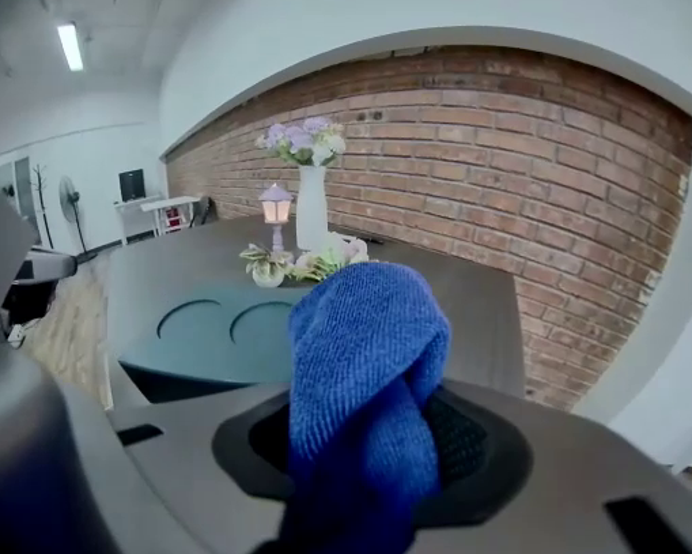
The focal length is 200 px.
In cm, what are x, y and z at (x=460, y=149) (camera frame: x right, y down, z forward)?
(33.2, -38.7, 49.7)

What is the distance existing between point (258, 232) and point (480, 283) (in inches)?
30.04

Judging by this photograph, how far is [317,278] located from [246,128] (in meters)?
1.293

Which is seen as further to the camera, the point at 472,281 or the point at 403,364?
the point at 472,281

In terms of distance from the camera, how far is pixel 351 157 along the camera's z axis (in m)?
0.737

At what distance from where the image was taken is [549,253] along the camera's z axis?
0.424m

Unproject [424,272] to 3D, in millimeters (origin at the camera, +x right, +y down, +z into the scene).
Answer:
(200, -10, 496)

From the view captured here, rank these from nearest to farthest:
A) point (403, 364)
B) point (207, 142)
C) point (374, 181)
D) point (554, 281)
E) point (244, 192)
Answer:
point (403, 364) → point (554, 281) → point (374, 181) → point (244, 192) → point (207, 142)

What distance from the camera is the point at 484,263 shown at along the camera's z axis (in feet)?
1.841

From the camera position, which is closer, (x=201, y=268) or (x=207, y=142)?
(x=201, y=268)

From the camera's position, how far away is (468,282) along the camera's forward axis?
0.458 metres

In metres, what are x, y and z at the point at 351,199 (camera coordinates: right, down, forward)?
(0.018, -0.313, 0.800)

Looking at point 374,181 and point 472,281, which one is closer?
point 472,281

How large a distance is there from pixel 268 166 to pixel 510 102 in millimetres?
1143

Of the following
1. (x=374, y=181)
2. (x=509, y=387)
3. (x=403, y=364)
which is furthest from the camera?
(x=374, y=181)

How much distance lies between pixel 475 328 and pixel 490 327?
33 millimetres

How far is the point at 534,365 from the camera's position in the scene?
52.1 centimetres

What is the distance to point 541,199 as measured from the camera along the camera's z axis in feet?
1.308

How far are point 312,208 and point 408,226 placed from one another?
0.340 meters

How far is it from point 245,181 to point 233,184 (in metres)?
0.202

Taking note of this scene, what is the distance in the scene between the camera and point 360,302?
0.293 ft

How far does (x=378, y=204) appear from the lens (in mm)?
734

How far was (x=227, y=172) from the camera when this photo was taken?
1.387 m
